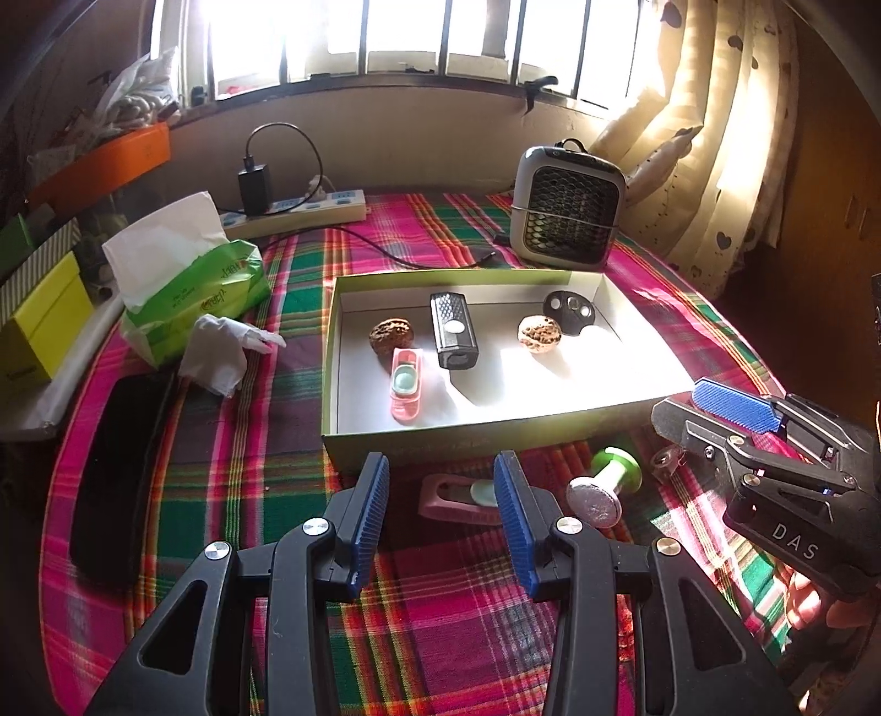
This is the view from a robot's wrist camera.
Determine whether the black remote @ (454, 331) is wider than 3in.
nope

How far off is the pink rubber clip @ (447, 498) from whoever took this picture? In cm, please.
15.1cm

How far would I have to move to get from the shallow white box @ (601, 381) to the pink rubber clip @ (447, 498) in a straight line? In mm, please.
152mm

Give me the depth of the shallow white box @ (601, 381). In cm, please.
23.3cm

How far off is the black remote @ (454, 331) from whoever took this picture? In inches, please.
8.8in

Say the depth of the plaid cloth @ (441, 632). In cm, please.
12.1cm

